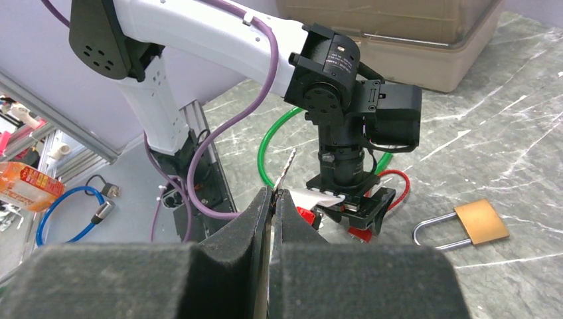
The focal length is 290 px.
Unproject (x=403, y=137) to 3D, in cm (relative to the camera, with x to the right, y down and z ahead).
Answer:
(12.8, -2.3, 31.5)

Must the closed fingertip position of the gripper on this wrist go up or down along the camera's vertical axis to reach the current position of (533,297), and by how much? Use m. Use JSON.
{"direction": "down", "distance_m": 0.146}

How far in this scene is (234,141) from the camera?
0.691 meters

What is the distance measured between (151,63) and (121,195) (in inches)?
19.34

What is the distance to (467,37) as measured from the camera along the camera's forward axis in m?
0.457

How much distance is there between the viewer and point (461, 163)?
46.0 centimetres

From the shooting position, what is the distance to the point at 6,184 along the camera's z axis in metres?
0.713

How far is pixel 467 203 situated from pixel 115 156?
872 millimetres

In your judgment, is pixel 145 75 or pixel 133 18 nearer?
pixel 133 18

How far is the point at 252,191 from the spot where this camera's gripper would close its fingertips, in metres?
0.442

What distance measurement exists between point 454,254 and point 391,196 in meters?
0.119

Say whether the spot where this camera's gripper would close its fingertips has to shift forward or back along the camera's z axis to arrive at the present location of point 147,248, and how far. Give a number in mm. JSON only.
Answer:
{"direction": "back", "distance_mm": 116}

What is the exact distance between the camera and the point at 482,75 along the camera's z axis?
0.540 metres

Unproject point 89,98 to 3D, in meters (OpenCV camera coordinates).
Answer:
(-0.503, -0.153, 0.727)

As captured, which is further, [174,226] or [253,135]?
[253,135]

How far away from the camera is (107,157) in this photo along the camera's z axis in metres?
0.826

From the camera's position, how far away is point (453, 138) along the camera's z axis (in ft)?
1.608

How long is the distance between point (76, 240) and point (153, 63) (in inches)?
22.11

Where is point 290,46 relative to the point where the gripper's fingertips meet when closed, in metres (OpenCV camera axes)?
(0.009, -0.125, 0.126)

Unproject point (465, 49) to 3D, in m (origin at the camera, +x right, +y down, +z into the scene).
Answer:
(0.290, -0.175, 0.461)

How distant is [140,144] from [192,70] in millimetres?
264

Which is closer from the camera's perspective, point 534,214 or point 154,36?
point 154,36

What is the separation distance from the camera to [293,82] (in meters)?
0.283

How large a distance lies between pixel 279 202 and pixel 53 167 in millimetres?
1144

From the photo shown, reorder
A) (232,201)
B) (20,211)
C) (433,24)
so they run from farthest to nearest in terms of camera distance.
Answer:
(20,211) → (232,201) → (433,24)

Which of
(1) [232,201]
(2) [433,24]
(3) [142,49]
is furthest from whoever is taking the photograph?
(1) [232,201]

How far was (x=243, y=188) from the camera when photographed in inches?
23.54
